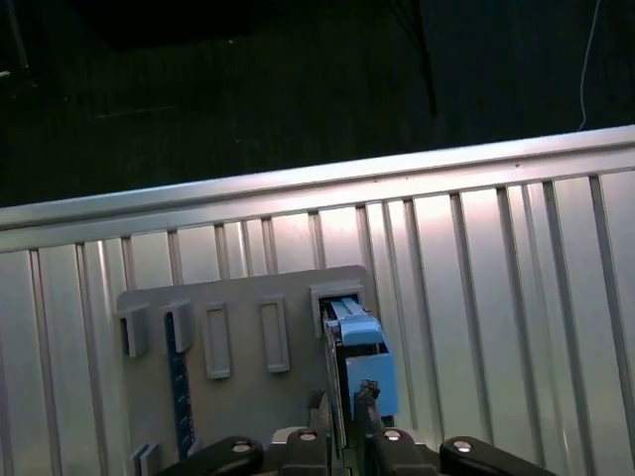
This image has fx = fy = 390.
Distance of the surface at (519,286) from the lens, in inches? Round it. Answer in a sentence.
In camera coordinates, the surface at (519,286) has a depth of 13 in.
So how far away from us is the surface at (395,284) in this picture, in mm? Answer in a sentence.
From the viewpoint of this photo, the surface at (395,284) is 327 mm away.
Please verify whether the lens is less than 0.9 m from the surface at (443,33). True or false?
False
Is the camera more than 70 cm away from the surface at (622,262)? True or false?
False
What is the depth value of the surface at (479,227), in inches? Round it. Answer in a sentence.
In this image, the depth of the surface at (479,227) is roughly 13 in.
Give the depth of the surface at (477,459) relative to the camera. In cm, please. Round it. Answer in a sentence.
The depth of the surface at (477,459) is 9 cm.
